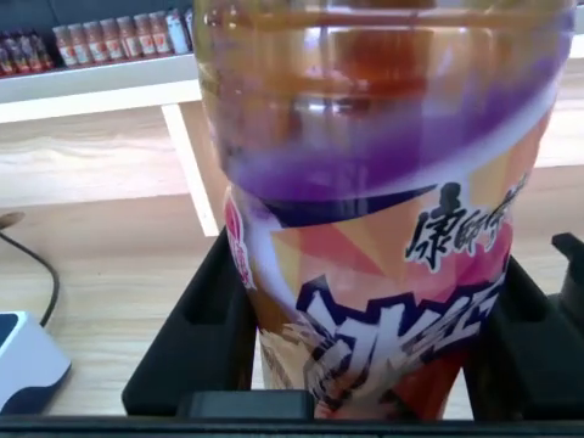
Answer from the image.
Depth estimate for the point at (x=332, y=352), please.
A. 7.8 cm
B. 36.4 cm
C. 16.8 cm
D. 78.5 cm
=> A.
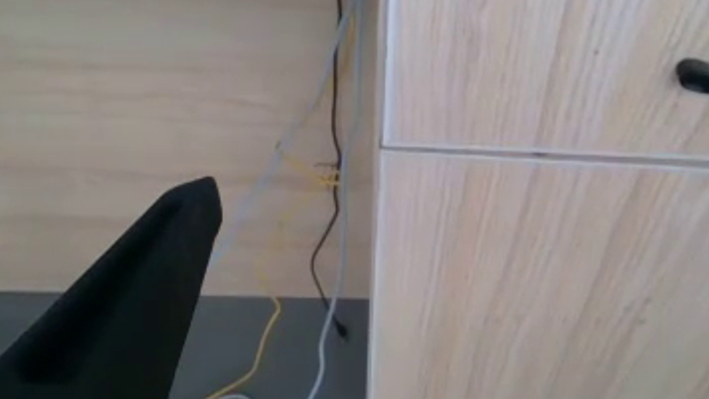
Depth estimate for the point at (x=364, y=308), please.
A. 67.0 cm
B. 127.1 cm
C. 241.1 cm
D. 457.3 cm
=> B.
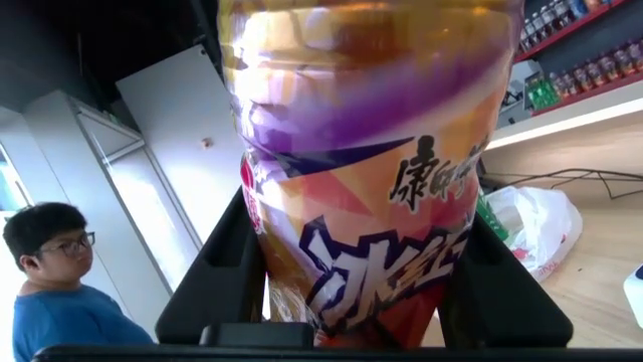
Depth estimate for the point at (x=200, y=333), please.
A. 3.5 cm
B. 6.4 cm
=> B.
